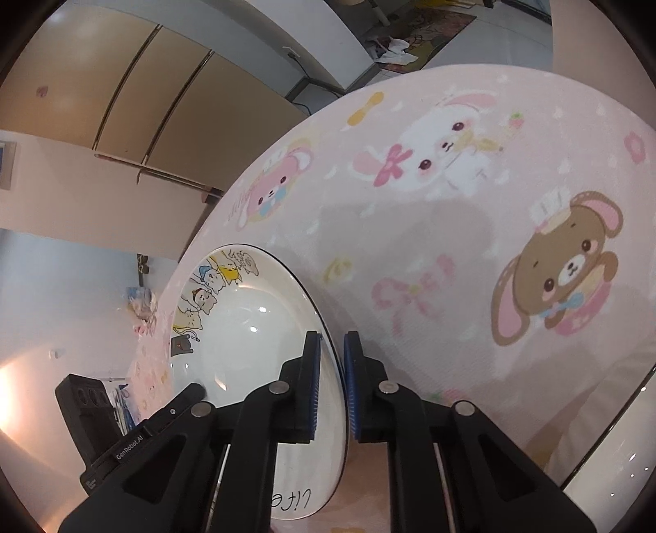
**How far is the plate at (245, 328) from me, looking through this camera, in inches?**
about 7.1 inches

**Compared with the spot at pixel (468, 235), is the spot at pixel (336, 286) farther from the camera? Reply YES or NO.**
YES

**Which is the more distant of the spot at pixel (229, 179) and the spot at pixel (134, 315)?**
the spot at pixel (134, 315)

**depth check: the spot at pixel (149, 244) beyond the spot at pixel (524, 263)? Reply YES or NO.**
YES

**What distance is there between the spot at pixel (524, 263) and the plate at (245, 328), in inches?**
about 7.2 inches

**Given 9 inches, is the spot at pixel (294, 294) nearer the camera than that? Reply YES or NO.**
YES

**Not the pixel distance, the real one: how far is the spot at pixel (468, 235) from the spot at pixel (229, 179), in inches?**
about 45.1 inches

